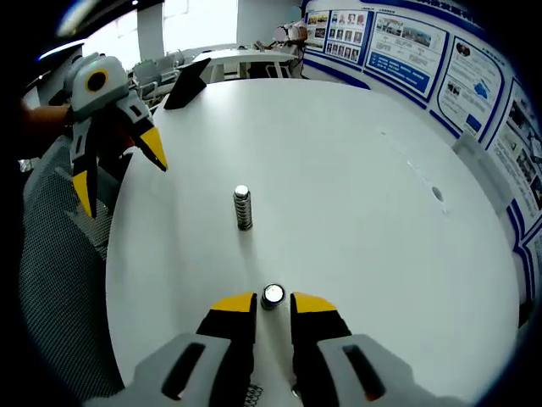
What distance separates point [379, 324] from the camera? 5.4 inches.
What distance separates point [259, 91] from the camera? 18.4 inches.
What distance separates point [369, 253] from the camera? 7.3 inches.
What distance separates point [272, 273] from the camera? 6.6 inches.
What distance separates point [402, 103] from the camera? 58.2 inches.
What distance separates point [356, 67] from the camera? 73.2 inches.
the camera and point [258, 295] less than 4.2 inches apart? No.
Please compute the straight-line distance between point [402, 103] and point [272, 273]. About 96.9 inches apart.
